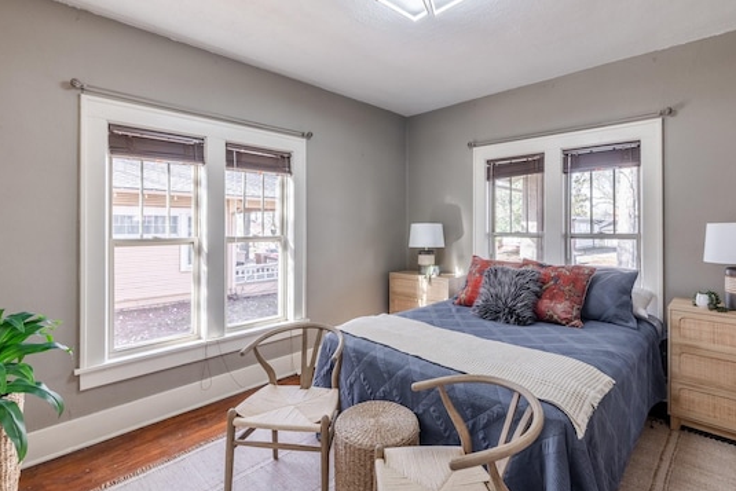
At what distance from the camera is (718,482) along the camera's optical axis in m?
1.91

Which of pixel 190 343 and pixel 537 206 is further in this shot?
pixel 537 206

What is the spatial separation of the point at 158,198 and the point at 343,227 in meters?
1.66

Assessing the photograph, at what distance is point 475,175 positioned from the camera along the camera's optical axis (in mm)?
3891

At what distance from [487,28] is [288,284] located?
256 cm

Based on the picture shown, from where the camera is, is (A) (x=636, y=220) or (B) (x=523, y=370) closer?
(B) (x=523, y=370)

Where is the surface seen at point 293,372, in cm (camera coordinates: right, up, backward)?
(-65, -113, -353)

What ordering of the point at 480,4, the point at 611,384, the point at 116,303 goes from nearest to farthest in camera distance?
1. the point at 611,384
2. the point at 480,4
3. the point at 116,303

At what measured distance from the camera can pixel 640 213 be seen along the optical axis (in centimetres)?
293

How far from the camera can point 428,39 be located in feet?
8.74

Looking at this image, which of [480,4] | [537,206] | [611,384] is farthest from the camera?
[537,206]

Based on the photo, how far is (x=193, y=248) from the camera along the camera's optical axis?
299 centimetres

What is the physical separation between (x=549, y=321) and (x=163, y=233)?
9.05 feet

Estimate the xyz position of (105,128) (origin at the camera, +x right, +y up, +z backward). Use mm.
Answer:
(-1642, 738, -2512)

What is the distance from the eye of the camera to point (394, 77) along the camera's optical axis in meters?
3.37

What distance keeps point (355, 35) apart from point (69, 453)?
317 centimetres

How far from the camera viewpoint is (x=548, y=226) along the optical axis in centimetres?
340

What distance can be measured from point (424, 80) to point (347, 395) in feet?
8.85

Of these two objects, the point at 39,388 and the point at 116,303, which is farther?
the point at 116,303

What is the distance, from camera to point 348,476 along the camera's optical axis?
1.65m

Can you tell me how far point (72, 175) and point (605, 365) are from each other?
3.17 m

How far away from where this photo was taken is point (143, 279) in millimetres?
2785

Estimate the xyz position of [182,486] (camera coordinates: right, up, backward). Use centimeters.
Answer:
(-94, -123, -206)
